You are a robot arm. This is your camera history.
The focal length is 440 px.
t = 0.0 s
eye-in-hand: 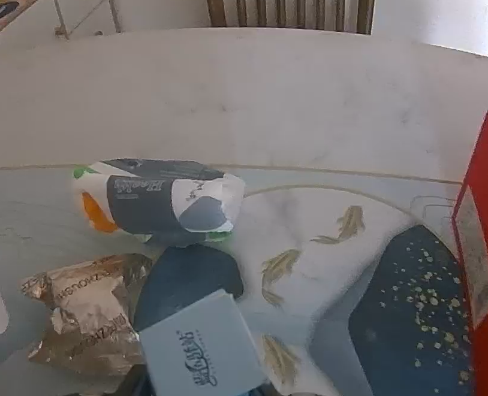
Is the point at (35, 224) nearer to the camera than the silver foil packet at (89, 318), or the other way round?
The silver foil packet at (89, 318).
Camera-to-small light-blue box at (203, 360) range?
Approx. 11.1 centimetres.
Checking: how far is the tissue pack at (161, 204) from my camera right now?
Approx. 27.6 centimetres.
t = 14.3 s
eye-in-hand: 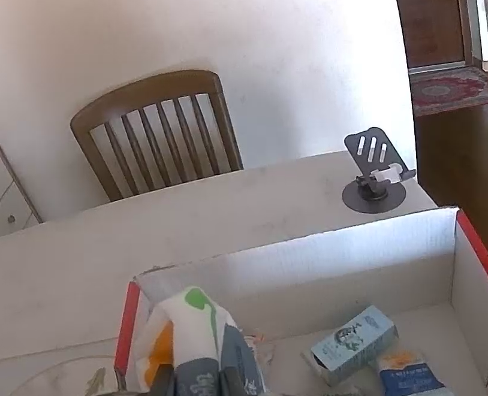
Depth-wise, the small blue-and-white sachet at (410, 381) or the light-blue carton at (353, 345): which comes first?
The small blue-and-white sachet.
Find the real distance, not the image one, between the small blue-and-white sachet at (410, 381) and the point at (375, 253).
Approx. 11.0 centimetres.
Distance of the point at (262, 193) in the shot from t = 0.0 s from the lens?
Approx. 36.7 centimetres.
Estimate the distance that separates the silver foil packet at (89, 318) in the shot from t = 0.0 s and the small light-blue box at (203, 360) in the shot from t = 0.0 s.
Approx. 15.5 centimetres.
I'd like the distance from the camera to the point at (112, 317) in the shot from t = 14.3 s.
Approx. 48.6 centimetres.
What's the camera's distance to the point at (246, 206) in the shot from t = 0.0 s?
Approx. 35.7 centimetres.
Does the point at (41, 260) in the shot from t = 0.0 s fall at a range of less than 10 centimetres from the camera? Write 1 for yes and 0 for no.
0
